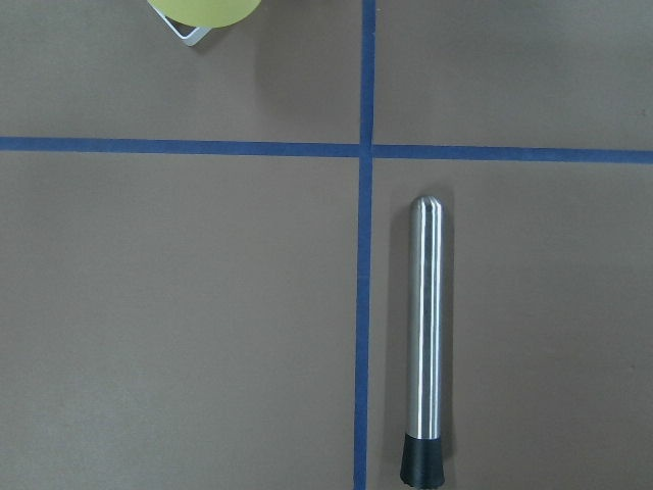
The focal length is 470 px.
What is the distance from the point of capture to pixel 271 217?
349 mm

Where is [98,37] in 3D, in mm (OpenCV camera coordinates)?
(-164, -151, 339)

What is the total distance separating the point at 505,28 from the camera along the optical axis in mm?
343

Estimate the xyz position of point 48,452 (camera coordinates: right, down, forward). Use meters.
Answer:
(-0.210, 0.155, 0.356)

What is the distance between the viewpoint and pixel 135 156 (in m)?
0.344

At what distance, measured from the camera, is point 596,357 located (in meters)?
0.358

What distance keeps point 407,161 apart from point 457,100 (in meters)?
0.057

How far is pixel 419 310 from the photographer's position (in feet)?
1.146

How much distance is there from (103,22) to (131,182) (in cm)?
11.5

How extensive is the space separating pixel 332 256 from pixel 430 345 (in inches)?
3.82

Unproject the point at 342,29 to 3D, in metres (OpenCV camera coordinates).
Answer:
(0.011, -0.157, 0.341)

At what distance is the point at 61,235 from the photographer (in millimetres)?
347

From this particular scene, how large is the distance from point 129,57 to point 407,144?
0.689 ft

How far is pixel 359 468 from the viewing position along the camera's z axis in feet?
1.183

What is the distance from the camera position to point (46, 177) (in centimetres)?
34.4

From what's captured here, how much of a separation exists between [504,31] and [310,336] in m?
0.264

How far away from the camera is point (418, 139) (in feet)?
1.139

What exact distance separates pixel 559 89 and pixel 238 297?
281 millimetres
